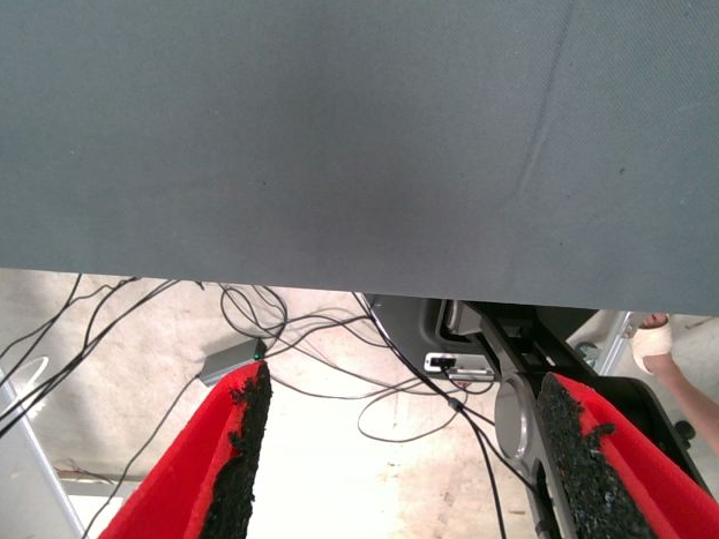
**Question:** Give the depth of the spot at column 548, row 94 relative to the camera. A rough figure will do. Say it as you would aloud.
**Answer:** one hundred ninety-nine millimetres

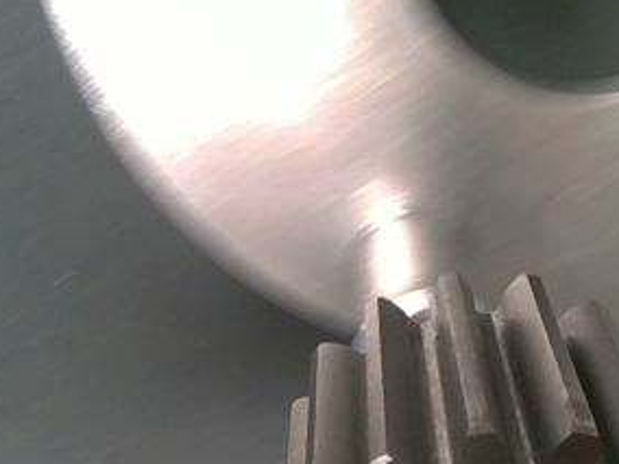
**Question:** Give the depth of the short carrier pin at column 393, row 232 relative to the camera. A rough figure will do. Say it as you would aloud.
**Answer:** one hundred twenty-one millimetres

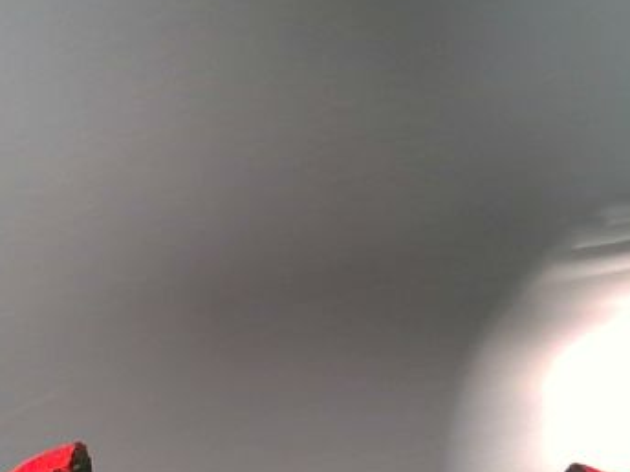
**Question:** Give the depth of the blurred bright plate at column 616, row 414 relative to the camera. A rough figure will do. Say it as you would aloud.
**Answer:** one hundred sixty-six millimetres

